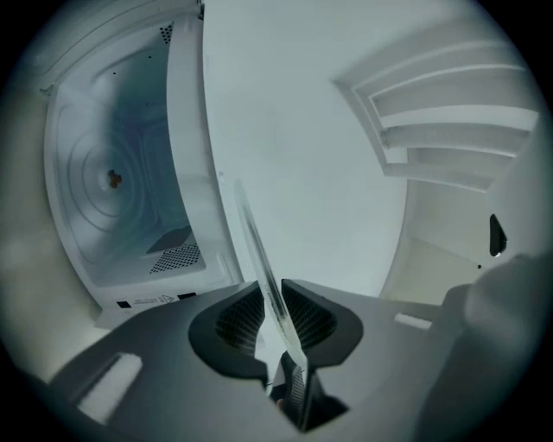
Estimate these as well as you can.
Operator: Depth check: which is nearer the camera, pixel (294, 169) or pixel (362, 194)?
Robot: pixel (294, 169)
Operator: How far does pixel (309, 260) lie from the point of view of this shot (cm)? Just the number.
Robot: 59.1
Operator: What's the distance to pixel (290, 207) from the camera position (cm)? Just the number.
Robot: 49.1
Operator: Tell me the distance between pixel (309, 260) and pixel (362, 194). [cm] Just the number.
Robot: 47.8
